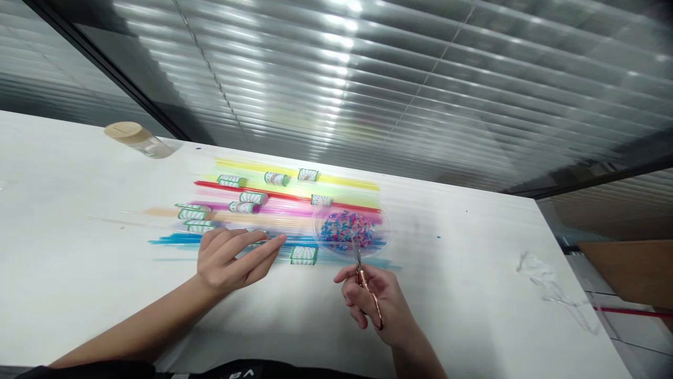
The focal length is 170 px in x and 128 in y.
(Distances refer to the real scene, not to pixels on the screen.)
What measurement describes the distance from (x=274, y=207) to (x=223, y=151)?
21.9 cm

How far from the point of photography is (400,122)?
377mm

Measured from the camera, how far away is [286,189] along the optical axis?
358 mm

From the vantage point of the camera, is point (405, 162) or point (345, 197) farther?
point (405, 162)

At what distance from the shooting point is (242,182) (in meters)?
0.34

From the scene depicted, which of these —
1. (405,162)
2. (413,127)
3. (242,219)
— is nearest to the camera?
(242,219)

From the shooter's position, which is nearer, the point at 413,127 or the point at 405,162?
the point at 413,127

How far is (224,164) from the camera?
37.1 centimetres

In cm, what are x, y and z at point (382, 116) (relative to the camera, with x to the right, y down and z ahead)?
(8.9, -21.3, 37.4)

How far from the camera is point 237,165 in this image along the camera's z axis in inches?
14.72

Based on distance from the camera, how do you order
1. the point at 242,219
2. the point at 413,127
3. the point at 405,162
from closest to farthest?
the point at 242,219 < the point at 413,127 < the point at 405,162

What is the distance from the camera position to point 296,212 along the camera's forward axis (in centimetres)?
33.2

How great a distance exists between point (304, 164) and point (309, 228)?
0.21 metres

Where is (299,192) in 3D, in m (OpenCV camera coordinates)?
(-0.096, 0.013, 0.361)

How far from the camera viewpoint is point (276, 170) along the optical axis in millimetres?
382

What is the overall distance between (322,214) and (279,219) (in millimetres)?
84

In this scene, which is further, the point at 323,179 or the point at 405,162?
the point at 405,162

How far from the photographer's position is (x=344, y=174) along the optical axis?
1.335 feet

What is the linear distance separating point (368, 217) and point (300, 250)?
0.15 meters

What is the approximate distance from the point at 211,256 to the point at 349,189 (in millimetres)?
274

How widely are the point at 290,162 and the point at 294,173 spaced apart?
5.2 centimetres

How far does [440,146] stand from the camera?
44.0 cm

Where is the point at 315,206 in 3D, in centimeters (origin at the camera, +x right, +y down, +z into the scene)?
(-5.7, 5.2, 34.2)
